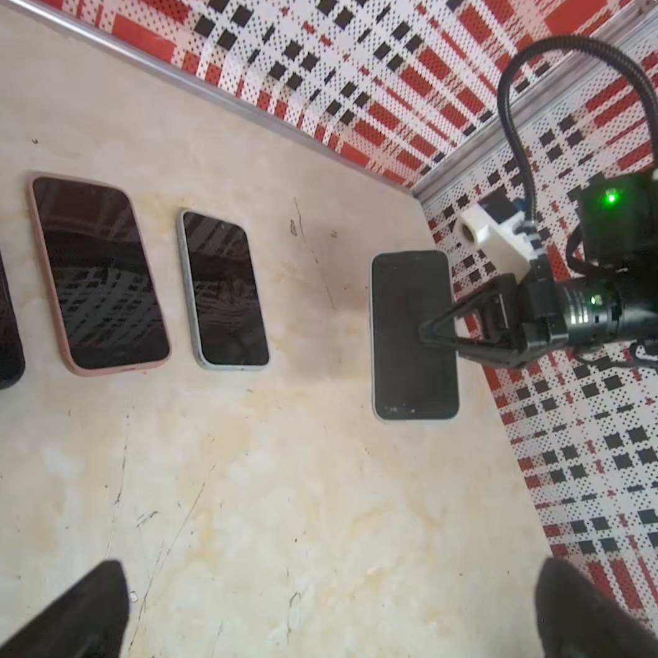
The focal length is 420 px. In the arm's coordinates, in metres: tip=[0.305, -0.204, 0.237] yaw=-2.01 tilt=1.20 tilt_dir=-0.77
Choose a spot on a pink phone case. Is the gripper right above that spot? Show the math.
Pink phone case: at (47, 274)
Spot straight below the gripper: (69, 639)
Error right in the picture ≈ -0.082 m
Error up in the picture ≈ 0.199 m
Picture right, in the arm's axes = (cos(yaw), sin(yaw)) = (cos(-2.01), sin(-2.01)) = (-0.425, -0.905)
Picture up, in the arm's axes = (-sin(yaw), cos(yaw)) = (0.905, -0.425)
Move = error right * picture right + error up * picture up = -0.082 * (-0.425, -0.905) + 0.199 * (0.905, -0.425) = (0.215, -0.010) m
Target = tip + move = (0.305, -0.204) + (0.215, -0.010) = (0.520, -0.214) m
Distance to move = sqrt(0.215^2 + (-0.010)^2) = 0.215 m
Lined up (within 0.02 m)? 0.215 >= 0.02, so no
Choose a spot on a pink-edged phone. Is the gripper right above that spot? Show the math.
Pink-edged phone: at (109, 323)
Spot straight below the gripper: (69, 639)
Error right in the picture ≈ -0.036 m, after correcting for the viewing angle (in raw pixels, the point is right of the landing spot)
Error up in the picture ≈ 0.182 m
Picture right, in the arm's axes = (cos(yaw), sin(yaw)) = (cos(-2.01), sin(-2.01)) = (-0.425, -0.905)
Picture up, in the arm's axes = (-sin(yaw), cos(yaw)) = (0.905, -0.425)
Move = error right * picture right + error up * picture up = -0.036 * (-0.425, -0.905) + 0.182 * (0.905, -0.425) = (0.180, -0.045) m
Target = tip + move = (0.305, -0.204) + (0.180, -0.045) = (0.485, -0.249) m
Distance to move = sqrt(0.180^2 + (-0.045)^2) = 0.186 m
Lined up (within 0.02 m)? 0.186 >= 0.02, so no
